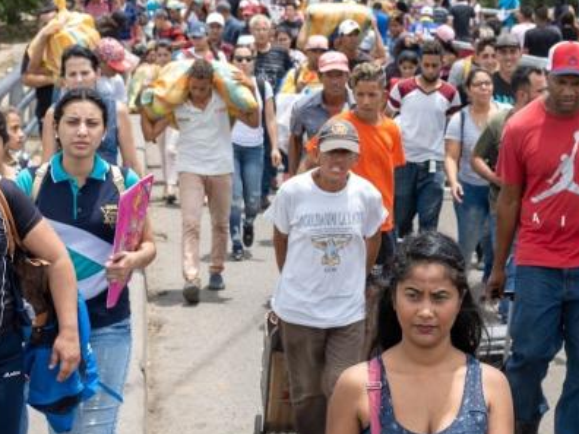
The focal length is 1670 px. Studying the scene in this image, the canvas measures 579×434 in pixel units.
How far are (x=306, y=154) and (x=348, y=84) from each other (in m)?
1.58

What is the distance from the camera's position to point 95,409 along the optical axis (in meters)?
6.17

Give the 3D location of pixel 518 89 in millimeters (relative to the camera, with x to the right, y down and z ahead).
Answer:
(1417, -788, 10342)

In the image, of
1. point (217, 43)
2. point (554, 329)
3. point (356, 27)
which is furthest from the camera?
point (217, 43)

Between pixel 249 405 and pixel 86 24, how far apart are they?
4.72 meters

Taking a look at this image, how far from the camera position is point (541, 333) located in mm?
7301

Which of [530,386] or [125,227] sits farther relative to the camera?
[530,386]

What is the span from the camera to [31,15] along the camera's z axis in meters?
47.1

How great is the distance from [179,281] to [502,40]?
2.98 meters

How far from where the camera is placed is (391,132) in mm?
9436

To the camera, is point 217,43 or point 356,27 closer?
point 356,27

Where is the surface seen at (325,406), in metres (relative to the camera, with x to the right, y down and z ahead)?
(0.16, 0.86, 7.59)

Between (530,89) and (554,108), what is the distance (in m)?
3.08

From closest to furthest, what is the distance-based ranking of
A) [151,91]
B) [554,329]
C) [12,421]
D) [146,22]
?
1. [12,421]
2. [554,329]
3. [151,91]
4. [146,22]

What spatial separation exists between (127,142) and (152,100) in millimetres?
3229

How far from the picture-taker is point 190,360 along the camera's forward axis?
32.9 feet

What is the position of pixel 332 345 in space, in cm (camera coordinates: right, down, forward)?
(19, 57, 747)

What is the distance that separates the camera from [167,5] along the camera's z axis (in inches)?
1545

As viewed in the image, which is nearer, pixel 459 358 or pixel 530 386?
pixel 459 358

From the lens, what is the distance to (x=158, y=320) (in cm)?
1111

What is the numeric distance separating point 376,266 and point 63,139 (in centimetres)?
309

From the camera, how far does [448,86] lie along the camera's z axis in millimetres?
12040

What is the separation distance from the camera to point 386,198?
30.8ft
